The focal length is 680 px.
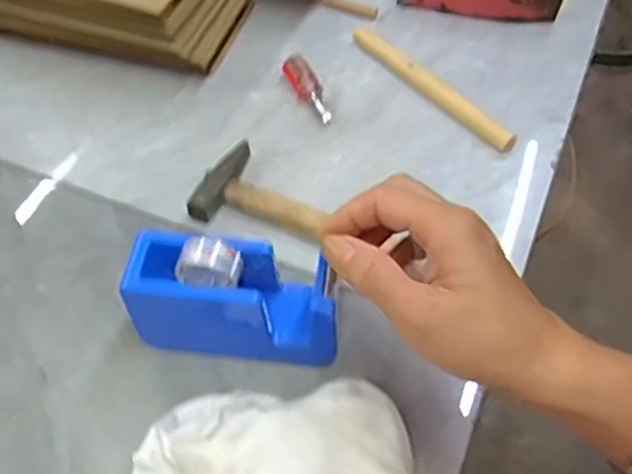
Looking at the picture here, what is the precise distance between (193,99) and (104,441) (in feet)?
0.97

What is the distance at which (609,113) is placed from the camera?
4.722 feet

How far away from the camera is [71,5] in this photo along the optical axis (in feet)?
1.82

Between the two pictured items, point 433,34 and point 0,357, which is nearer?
point 0,357

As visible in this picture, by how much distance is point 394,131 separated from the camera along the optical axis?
1.815 feet

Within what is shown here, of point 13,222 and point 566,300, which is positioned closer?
point 13,222

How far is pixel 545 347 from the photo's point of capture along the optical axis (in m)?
0.31

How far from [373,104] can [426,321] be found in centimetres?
30.3

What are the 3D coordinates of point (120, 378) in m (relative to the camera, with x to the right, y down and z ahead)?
(-0.127, 0.092, 0.441)

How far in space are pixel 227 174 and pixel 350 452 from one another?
227mm

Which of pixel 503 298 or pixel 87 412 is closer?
pixel 503 298

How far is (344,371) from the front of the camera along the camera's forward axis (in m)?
0.44

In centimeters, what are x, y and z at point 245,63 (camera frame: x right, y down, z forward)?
(-6.3, -15.4, 60.0)

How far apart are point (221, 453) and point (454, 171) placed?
289mm

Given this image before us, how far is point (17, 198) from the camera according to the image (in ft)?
1.70

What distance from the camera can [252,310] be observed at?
390mm

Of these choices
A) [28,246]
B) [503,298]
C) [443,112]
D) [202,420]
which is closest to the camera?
[503,298]

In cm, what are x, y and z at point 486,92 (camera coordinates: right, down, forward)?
(15.0, -12.7, 59.6)

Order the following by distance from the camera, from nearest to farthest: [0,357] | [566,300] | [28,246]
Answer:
[0,357], [28,246], [566,300]

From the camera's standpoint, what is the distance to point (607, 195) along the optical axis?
131.5cm

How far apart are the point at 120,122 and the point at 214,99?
0.08m

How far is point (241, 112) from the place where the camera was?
57.4 cm

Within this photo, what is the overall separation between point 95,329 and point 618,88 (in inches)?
52.97
